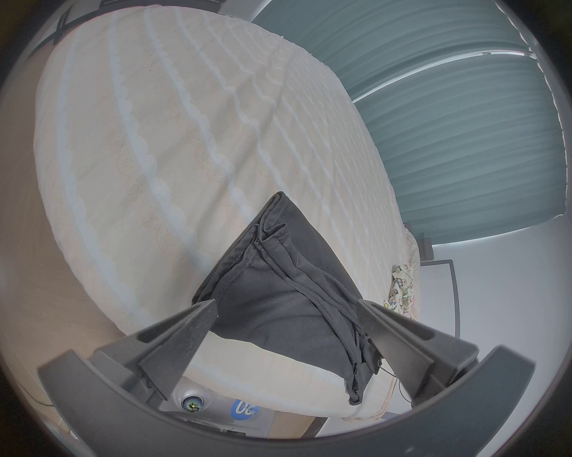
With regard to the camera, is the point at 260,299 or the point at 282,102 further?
the point at 282,102

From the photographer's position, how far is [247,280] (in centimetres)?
15.4

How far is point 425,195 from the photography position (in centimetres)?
123.6

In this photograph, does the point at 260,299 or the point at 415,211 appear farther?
the point at 415,211

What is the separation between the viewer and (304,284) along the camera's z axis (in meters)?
0.20

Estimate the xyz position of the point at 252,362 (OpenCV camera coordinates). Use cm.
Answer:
(-3.8, 15.6, 14.3)

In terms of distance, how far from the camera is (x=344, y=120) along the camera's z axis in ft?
1.83

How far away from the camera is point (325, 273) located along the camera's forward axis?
9.15 inches

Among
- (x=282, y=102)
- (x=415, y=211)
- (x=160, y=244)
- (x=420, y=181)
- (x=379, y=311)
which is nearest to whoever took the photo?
(x=379, y=311)

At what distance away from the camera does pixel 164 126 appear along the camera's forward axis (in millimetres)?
120

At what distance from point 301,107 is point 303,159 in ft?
0.58

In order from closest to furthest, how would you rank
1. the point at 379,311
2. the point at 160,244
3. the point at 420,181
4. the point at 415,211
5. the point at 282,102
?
the point at 379,311
the point at 160,244
the point at 282,102
the point at 420,181
the point at 415,211

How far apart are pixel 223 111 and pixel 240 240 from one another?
0.18 meters

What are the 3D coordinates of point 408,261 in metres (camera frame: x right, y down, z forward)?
(0.987, 0.261, 1.029)

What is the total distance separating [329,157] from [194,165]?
0.32 m

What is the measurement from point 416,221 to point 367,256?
1668 mm

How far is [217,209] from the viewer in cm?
15.3

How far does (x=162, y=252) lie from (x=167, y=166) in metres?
0.08

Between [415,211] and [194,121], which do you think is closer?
[194,121]

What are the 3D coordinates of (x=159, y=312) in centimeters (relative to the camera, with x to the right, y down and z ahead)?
(-10.9, 7.3, 10.0)

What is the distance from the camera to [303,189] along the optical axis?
26.0cm

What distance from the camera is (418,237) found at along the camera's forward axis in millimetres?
1568

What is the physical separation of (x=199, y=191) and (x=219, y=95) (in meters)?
0.16
